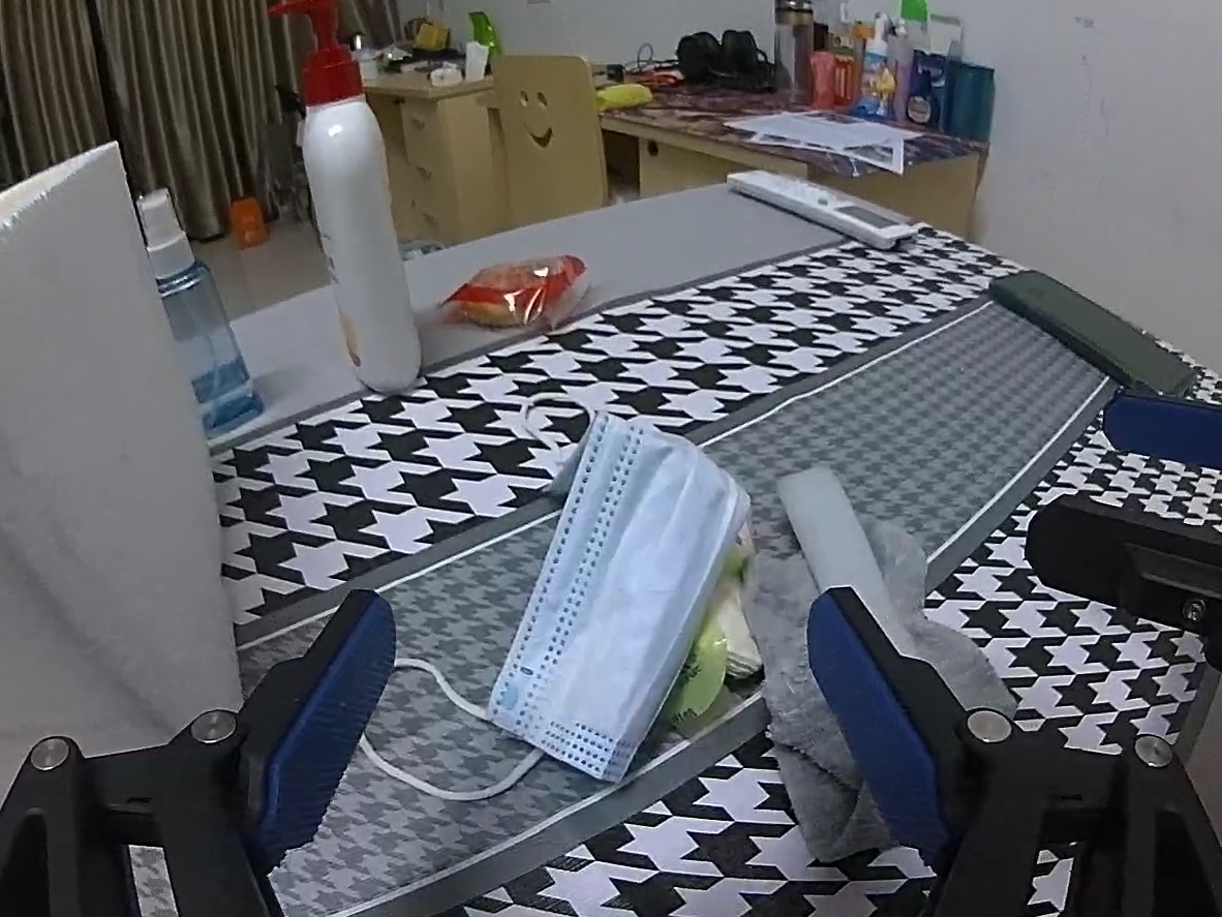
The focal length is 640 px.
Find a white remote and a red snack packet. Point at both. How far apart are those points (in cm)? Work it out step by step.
White remote: pixel (821, 207), depth ≈ 48.6 cm
Red snack packet: pixel (516, 294), depth ≈ 35.4 cm
Offset across the image ≈ 25.5 cm
Depth offset = 48.6 - 35.4 = 13.2 cm
Straight-line distance = √(offset across the image² + depth offset²) = √(25.5² + 13.2²) = 28.7 cm
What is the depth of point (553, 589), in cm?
16.8
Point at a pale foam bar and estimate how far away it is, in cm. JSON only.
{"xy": [832, 531], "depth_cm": 20.0}
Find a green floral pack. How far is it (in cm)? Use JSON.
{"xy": [703, 666], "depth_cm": 16.4}
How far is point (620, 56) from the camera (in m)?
1.697
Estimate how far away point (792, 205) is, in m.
0.510
